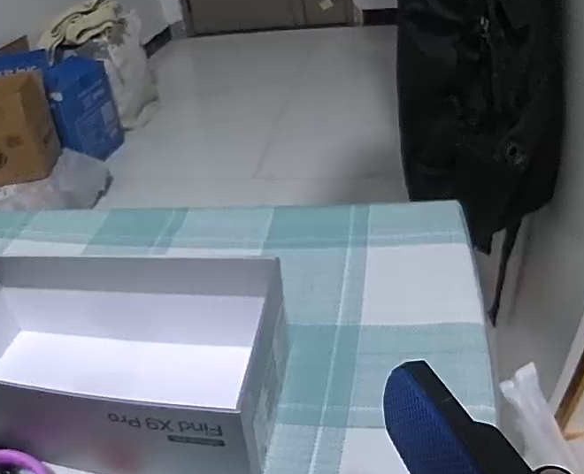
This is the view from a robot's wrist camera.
<question>If I'm looking through this camera, how far away is the point at x=357, y=63?</question>
<answer>198.2 cm</answer>
<question>Find any box. Give the pixel, then the depth in cm.</question>
<answer>x=144, y=422, 19.9 cm</answer>
